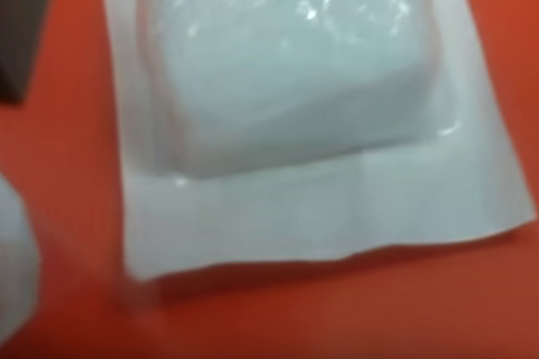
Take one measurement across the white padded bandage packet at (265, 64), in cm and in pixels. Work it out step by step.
Real size ≈ 6.9 cm
Edges: (116, 80), (478, 43)
Size in the image = √((478 - 116)² + (80 - 43)²) = 364 px
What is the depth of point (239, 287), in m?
0.179
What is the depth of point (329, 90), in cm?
17.5
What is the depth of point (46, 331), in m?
0.174
